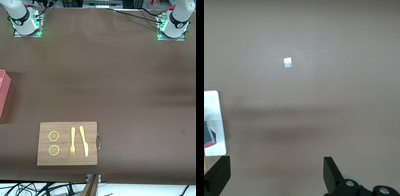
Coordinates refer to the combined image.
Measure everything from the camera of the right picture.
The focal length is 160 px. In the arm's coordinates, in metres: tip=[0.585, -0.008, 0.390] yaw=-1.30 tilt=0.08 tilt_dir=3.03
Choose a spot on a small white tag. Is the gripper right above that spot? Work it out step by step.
Small white tag: pixel (287, 62)
Spot straight below the gripper: (288, 99)
Gap right in the image ≈ 0.000 m
Gap up in the image ≈ 0.126 m
Image right, in the arm's axes = (cos(yaw), sin(yaw)) = (cos(-1.30), sin(-1.30)) = (0.267, -0.964)
Image up, in the arm's axes = (-sin(yaw), cos(yaw)) = (0.964, 0.267)
Move = gap right * image right + gap up * image up = 0.000 * (0.267, -0.964) + 0.126 * (0.964, 0.267) = (0.121, 0.034) m
New position = tip + move = (0.585, -0.008) + (0.121, 0.034) = (0.706, 0.026) m
Distance to move = sqrt(0.121^2 + 0.034^2) = 0.126 m
Lined up (within 0.02 m)? 0.126 >= 0.02, so no
